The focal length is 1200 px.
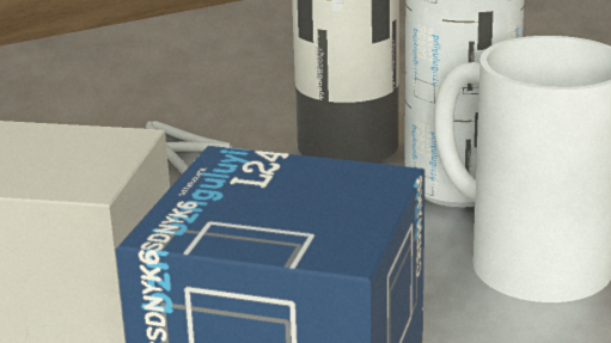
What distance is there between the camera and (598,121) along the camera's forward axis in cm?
51.1

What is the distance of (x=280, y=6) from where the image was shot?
943 mm

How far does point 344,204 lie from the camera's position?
355 mm

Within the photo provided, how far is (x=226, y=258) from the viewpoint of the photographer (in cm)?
32.9

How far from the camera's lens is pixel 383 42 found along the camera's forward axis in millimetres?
656

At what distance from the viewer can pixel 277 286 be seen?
0.326 metres

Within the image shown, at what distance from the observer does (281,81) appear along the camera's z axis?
31.52 inches

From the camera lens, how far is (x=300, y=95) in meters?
0.680

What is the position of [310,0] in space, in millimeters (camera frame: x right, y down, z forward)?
(3, -92, 645)

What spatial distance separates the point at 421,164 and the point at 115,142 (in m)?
0.176

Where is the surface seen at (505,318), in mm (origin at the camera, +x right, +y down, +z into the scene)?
(90, 66, 537)

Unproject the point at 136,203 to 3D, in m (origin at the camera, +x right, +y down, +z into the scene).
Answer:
(-0.071, 0.014, 0.507)

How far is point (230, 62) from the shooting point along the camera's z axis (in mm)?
835
